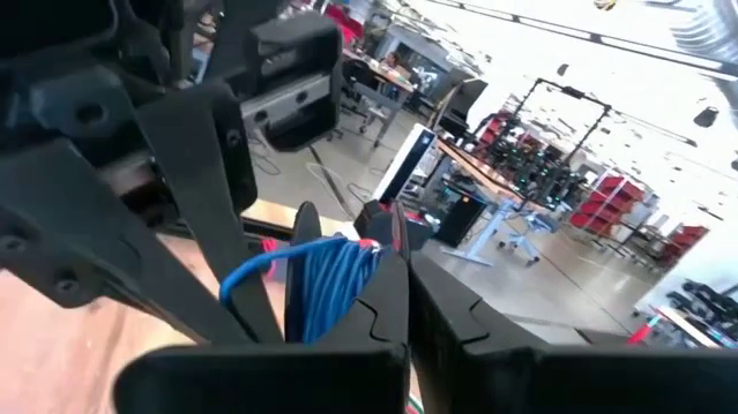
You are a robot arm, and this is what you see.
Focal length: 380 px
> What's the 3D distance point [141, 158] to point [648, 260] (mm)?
6367mm or so.
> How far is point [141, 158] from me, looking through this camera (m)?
I'd say 0.119m.
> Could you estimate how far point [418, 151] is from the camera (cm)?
Maybe 255.0cm.
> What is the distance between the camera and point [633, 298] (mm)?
It's 4990mm away.
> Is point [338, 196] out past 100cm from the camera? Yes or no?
yes
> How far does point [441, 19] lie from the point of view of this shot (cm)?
It's 509.1cm away.
